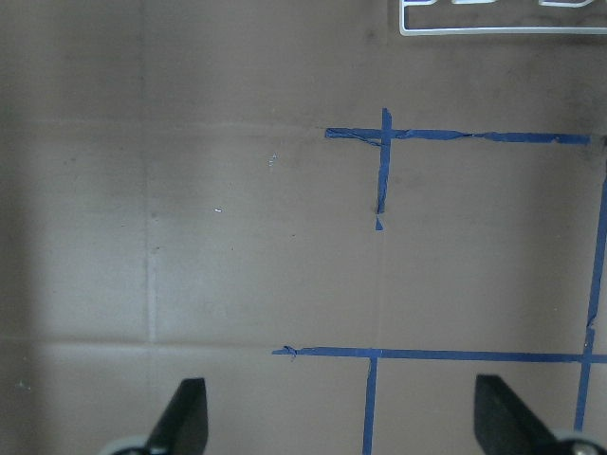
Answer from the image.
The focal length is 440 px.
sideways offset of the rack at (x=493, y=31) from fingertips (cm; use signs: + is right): 17.8
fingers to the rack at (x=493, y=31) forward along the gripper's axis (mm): 314
